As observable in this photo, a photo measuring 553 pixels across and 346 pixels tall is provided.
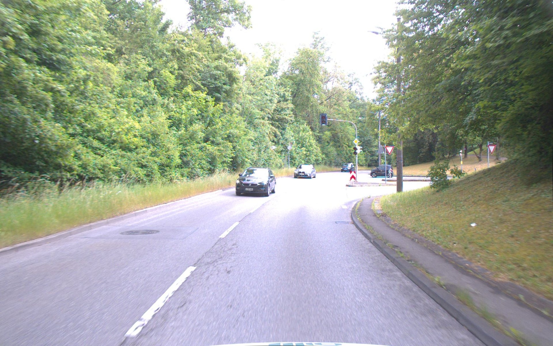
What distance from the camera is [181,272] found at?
6894 millimetres

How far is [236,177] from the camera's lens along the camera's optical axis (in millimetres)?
32277

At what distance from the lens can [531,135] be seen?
1048 centimetres

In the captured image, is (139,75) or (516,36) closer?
(516,36)

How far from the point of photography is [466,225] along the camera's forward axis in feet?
31.8

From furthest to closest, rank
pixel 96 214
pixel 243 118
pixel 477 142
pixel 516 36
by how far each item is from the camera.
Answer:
1. pixel 243 118
2. pixel 477 142
3. pixel 96 214
4. pixel 516 36

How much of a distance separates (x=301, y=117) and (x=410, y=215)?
6763 centimetres

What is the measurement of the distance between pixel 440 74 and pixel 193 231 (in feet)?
40.0

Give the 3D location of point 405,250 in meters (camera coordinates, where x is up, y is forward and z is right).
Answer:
(-1.40, 8.49, 2.26)

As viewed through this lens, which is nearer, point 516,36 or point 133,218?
point 516,36

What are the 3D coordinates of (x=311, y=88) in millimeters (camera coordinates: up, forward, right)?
(12275, 73571, 4793)

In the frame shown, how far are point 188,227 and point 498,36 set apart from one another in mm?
8278

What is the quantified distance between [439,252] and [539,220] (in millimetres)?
1936

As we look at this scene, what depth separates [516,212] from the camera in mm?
9224

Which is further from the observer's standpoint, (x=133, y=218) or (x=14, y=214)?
(x=133, y=218)

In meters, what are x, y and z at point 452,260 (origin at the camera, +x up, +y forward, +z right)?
(-1.36, 7.40, 2.73)

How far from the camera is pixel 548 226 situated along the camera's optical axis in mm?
7738

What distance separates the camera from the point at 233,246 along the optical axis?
925 cm

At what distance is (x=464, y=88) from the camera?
1346 cm

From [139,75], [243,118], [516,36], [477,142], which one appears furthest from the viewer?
[243,118]

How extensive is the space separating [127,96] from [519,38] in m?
19.0

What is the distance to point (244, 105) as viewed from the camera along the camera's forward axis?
43900mm

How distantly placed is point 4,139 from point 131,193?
4.41 m
